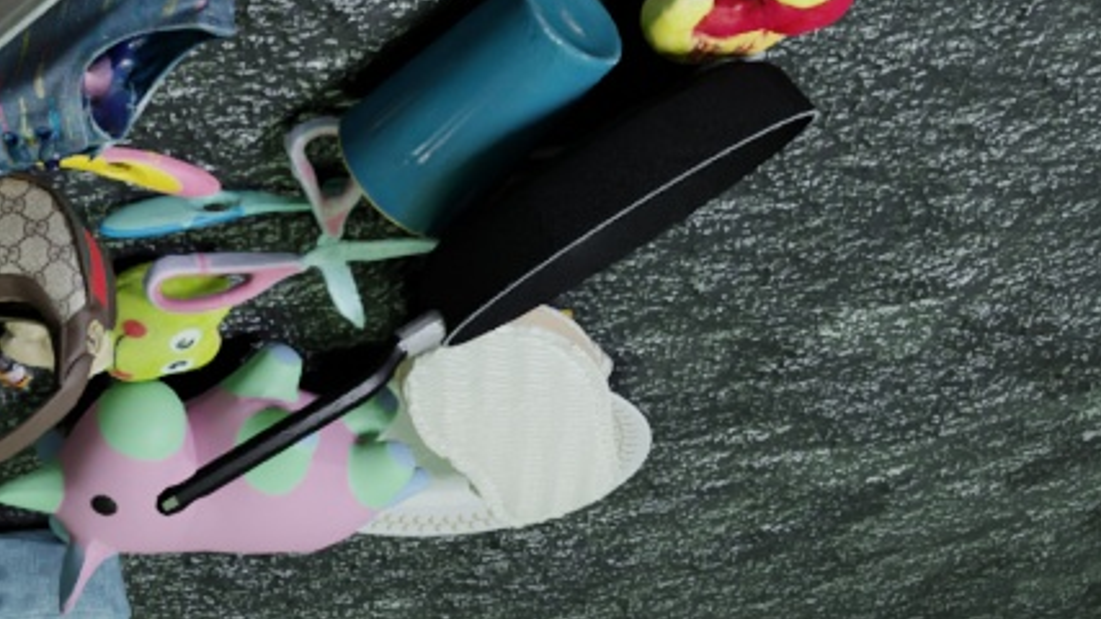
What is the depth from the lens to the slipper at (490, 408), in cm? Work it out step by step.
Edge pixels: (401, 421), (646, 421)
Real span across the view ~ 13.5 cm
Apparent span = 646 - 401 = 245 px
Focal length ~ 2370 px
Depth = focal length * real span / apparent span = 2370 * 13.5 / 245 = 130.6 cm
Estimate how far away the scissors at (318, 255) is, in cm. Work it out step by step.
Edge pixels: (106, 216), (367, 311)
Real span across the view ~ 13.8 cm
Apparent span = sqrt((367 - 106)**2 + (311 - 216)**2) = 278 px
Depth = focal length * real span / apparent span = 2370 * 13.8 / 278 = 117.6 cm
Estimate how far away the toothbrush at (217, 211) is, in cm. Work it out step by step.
Edge pixels: (99, 224), (302, 199)
Real span across the view ~ 10.1 cm
Apparent span = sqrt((302 - 99)**2 + (224 - 199)**2) = 205 px
Depth = focal length * real span / apparent span = 2370 * 10.1 / 205 = 116.8 cm
